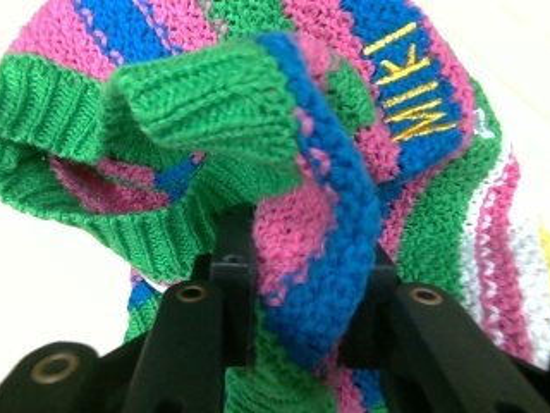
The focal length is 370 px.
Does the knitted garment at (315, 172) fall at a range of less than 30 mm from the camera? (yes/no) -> No.
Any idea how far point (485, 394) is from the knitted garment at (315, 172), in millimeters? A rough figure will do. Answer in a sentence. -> That's roughly 42 mm.
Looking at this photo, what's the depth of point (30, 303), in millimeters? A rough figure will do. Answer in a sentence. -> I'd estimate 119 mm.
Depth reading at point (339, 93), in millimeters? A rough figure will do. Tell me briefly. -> 82 mm, roughly.
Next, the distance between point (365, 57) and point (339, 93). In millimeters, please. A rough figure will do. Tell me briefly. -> ~13 mm
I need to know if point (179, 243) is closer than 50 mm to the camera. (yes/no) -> No.
